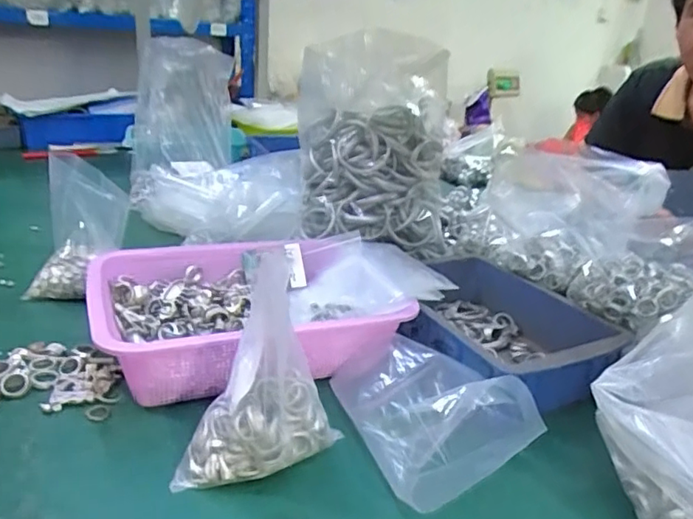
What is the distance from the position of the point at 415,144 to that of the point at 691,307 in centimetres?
43.1

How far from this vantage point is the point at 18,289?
27.14 inches

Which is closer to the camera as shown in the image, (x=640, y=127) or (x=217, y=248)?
(x=217, y=248)

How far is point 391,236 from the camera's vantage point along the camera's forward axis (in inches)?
30.11

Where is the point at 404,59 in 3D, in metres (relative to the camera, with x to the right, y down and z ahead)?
(0.076, -0.263, 0.746)

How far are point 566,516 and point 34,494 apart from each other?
392 millimetres

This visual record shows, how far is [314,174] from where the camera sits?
2.557 feet

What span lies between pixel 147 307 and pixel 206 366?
0.125 metres

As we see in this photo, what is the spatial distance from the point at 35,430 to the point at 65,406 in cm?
3.2

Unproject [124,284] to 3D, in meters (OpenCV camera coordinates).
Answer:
(-0.228, 0.026, 0.584)

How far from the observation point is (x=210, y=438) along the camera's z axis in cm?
42.4

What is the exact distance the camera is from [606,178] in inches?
27.10

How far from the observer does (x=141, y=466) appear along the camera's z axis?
43.6 centimetres

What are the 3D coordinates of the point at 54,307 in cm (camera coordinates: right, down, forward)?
(-34.2, 5.7, 66.5)

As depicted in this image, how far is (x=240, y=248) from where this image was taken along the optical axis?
67.6 cm

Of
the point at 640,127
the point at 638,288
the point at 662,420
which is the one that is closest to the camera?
the point at 662,420

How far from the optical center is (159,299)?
1.978 feet

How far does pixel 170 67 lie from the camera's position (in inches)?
40.29

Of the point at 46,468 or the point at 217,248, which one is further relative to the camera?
the point at 217,248

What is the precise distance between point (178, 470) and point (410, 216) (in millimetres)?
458

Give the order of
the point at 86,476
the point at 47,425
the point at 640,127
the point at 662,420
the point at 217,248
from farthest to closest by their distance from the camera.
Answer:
the point at 640,127
the point at 217,248
the point at 47,425
the point at 86,476
the point at 662,420

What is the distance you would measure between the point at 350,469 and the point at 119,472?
17.7cm

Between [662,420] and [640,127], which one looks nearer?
[662,420]
